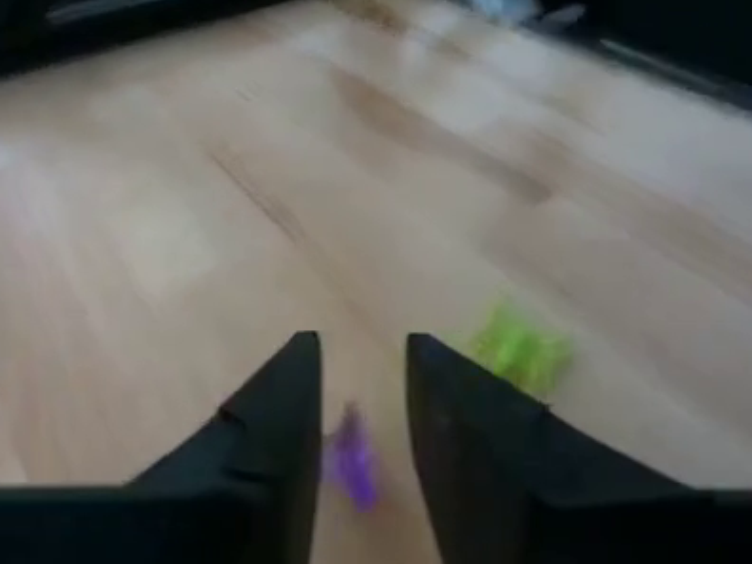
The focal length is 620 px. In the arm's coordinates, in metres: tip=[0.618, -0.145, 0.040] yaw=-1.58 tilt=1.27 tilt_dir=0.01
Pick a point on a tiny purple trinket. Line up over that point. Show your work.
Tiny purple trinket: pixel (348, 449)
Spot straight below the gripper: (368, 470)
Error right in the image ~ -0.005 m
Error up in the image ~ 0.005 m
Image right, in the arm's axes = (cos(yaw), sin(yaw)) = (cos(-1.58), sin(-1.58)) = (-0.009, -1.000)
Image up, in the arm's axes = (-sin(yaw), cos(yaw)) = (1.000, -0.009)
Move = error right * image right + error up * image up = -0.005 * (-0.009, -1.000) + 0.005 * (1.000, -0.009) = (0.005, 0.005) m
New position = tip + move = (0.618, -0.145) + (0.005, 0.005) = (0.623, -0.140) m
Distance to move = sqrt(0.005**2 + 0.005**2) = 0.007 m
Lined up before moving (within 0.02 m)? 0.007 < 0.02, so yes
